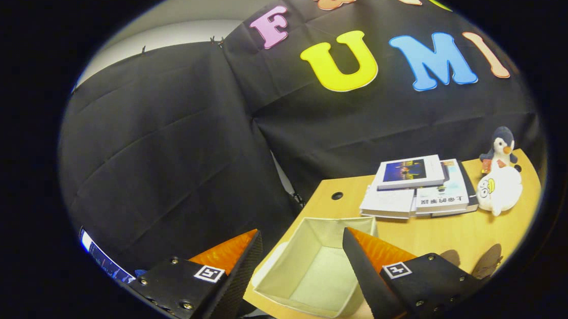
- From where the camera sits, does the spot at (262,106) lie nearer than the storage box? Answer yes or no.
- No
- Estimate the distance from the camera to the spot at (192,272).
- 2.3in.
